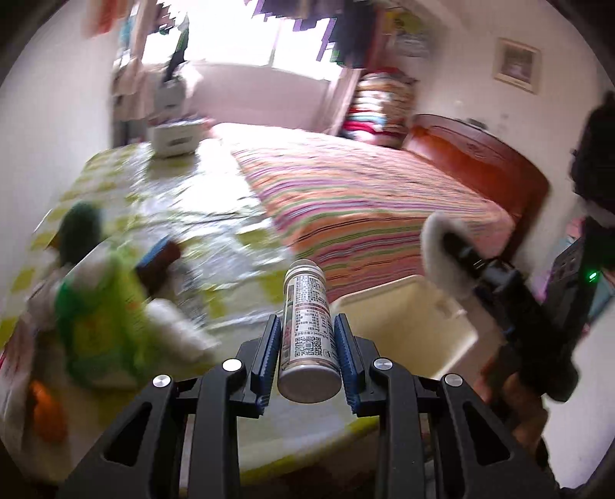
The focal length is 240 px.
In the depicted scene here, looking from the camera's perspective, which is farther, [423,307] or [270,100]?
[270,100]

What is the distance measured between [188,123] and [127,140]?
1605 mm

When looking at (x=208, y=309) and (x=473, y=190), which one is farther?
(x=473, y=190)

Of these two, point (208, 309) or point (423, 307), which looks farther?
point (423, 307)

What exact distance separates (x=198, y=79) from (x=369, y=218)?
2.416 m

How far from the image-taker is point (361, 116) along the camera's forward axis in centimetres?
243.4

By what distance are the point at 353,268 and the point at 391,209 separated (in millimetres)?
223

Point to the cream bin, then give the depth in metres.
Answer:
[415, 326], 0.407 metres

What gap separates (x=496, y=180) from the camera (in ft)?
5.023

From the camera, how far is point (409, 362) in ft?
1.355

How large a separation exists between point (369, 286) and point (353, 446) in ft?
1.696

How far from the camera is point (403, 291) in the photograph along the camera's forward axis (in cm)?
38.1

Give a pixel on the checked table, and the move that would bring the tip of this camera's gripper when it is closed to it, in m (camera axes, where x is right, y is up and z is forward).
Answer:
[215,230], offset (-0.156, 0.087, 0.251)

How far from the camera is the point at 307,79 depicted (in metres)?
2.349

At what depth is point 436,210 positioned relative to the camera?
31.35 inches

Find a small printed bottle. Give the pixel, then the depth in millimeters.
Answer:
[307, 326], 104 millimeters

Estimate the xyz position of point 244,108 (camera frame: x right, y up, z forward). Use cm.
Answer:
(-73.6, 179.8, 229.4)

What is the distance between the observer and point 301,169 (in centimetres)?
72.9

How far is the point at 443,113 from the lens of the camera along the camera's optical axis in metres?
1.912

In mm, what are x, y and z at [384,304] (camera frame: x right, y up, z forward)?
(126, -71, 364)
